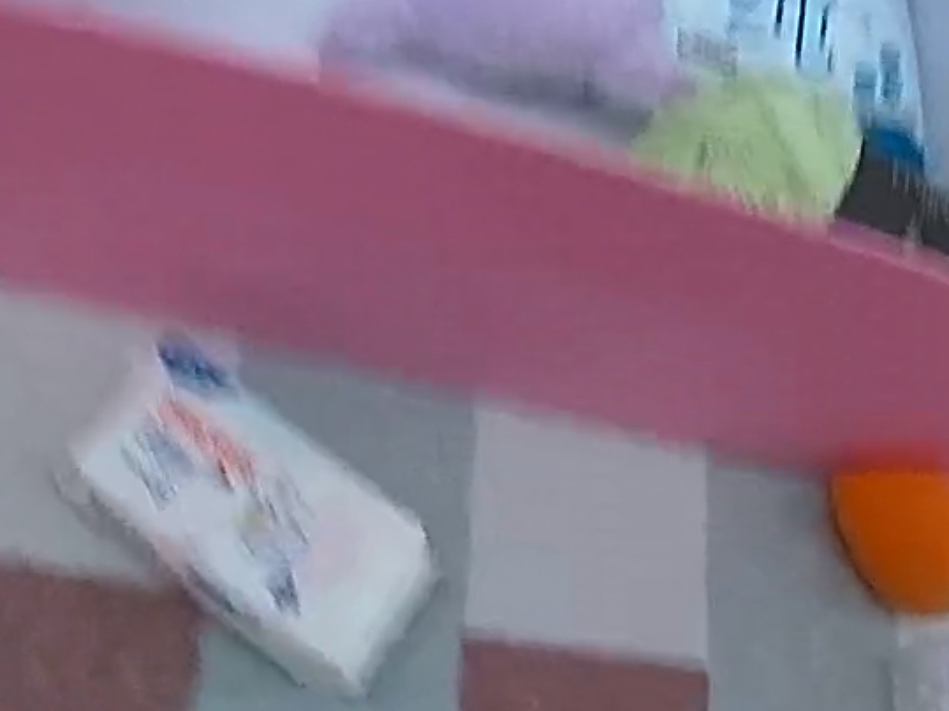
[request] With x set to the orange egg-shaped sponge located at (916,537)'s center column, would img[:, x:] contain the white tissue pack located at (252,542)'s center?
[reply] no
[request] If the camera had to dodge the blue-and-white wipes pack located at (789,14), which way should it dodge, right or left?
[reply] left
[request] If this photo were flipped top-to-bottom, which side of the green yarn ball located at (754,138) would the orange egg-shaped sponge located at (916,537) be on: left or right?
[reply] right
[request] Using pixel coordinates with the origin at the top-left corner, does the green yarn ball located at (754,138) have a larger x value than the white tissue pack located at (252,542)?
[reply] yes
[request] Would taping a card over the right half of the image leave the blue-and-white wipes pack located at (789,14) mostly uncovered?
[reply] no
